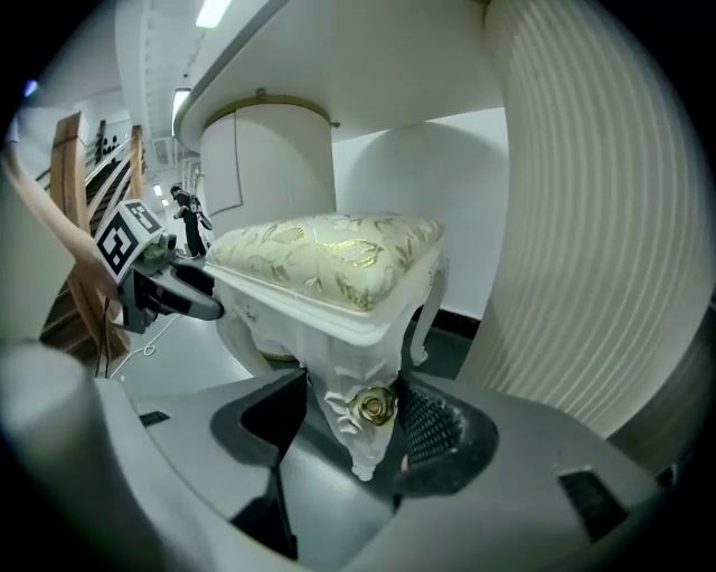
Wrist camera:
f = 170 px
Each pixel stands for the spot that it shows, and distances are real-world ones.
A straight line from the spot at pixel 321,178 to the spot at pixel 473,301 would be 608 millimetres long.
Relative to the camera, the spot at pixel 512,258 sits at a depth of 155 millimetres.
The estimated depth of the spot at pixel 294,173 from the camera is 329 millimetres.
